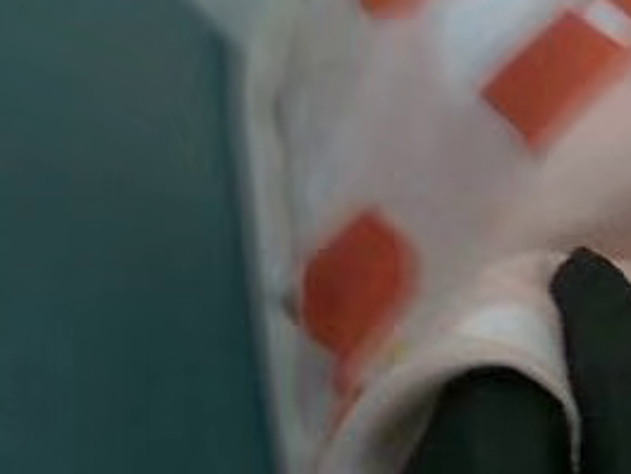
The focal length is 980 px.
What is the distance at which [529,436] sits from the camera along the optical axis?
7.0cm

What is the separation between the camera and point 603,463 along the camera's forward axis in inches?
2.64

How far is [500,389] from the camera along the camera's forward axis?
7.4 cm

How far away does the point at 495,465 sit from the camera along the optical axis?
68 mm

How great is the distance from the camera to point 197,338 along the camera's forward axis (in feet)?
1.59

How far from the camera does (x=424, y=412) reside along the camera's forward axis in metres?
0.08
